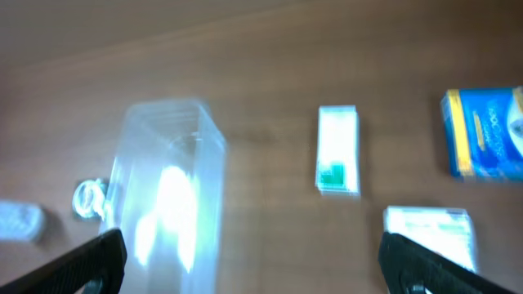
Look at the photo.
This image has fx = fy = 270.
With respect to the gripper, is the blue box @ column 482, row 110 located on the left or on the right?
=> right
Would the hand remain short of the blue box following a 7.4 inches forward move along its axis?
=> yep
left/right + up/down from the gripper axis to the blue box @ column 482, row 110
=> 11.1 inches right, 1.0 inches down
